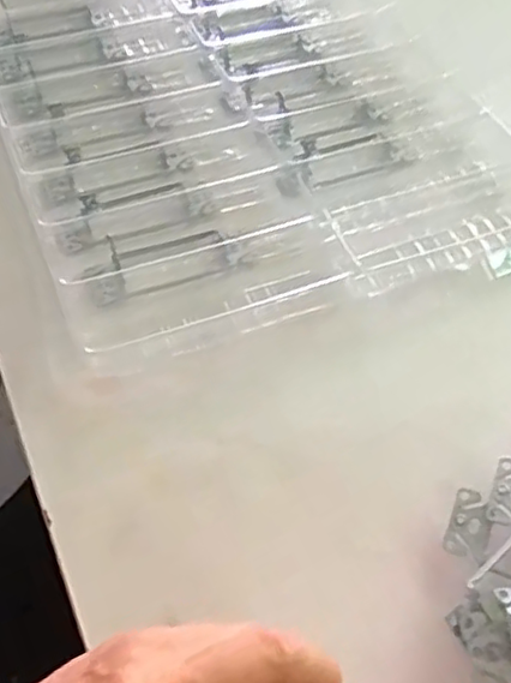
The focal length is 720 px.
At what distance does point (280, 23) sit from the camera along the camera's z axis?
0.618 m

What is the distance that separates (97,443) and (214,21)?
1.298 ft

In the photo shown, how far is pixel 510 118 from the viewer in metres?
0.528

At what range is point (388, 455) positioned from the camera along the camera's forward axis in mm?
388

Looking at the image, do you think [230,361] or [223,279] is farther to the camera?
[223,279]

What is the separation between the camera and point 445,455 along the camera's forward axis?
0.387 m

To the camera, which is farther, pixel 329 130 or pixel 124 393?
pixel 329 130

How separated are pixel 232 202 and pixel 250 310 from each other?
4.00 inches

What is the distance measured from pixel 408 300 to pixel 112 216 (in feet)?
0.642

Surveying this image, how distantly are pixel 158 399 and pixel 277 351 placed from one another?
75 millimetres

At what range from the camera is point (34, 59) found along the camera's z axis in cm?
57.8

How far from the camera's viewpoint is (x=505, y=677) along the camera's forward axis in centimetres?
30.4

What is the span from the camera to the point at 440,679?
1.063 feet

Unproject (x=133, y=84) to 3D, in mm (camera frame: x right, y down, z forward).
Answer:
(-98, -207, 582)

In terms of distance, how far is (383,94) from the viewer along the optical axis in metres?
0.563

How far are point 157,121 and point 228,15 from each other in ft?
0.445

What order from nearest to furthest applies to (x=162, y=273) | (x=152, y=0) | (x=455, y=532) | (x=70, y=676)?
(x=70, y=676), (x=455, y=532), (x=162, y=273), (x=152, y=0)

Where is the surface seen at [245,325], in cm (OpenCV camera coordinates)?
(-0.6, -0.9, 43.0)

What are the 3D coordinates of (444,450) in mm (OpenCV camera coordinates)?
(102, 59, 389)

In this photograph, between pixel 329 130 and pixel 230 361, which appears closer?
pixel 230 361

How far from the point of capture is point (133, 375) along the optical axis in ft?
1.346

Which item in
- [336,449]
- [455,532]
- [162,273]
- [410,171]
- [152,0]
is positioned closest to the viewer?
[455,532]

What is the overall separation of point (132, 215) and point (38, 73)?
0.194m
